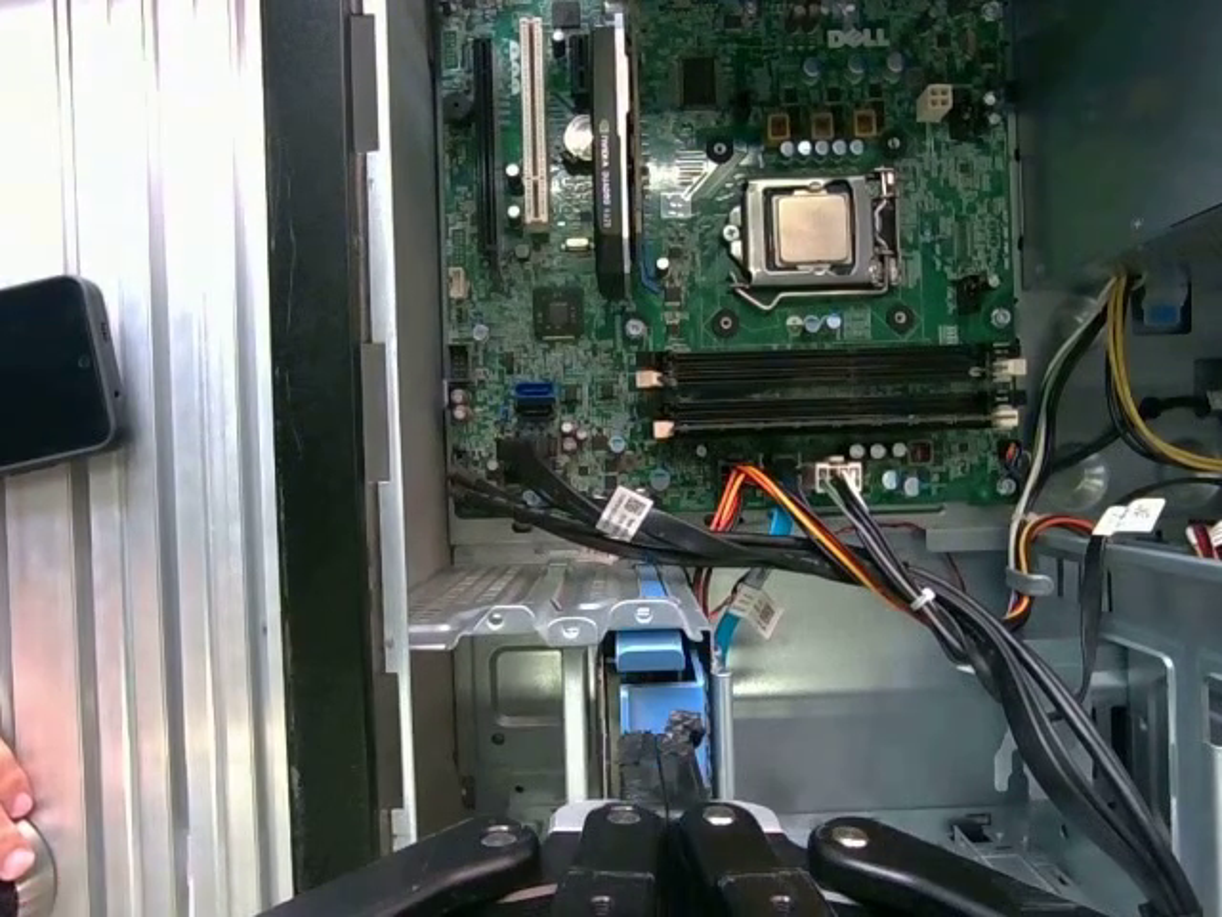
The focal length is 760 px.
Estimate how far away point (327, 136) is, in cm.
16.7
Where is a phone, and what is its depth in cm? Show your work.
Location: (54, 373)
Endpoints: (63, 276), (63, 461)
Span in pixels = 461 - 276 = 185 px
Physical span ≈ 8.1 cm
Depth = focal length × physical span / span in pixels = 760 × 8.1 / 185 = 33.3 cm
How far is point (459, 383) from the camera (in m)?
0.315
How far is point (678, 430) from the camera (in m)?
0.307
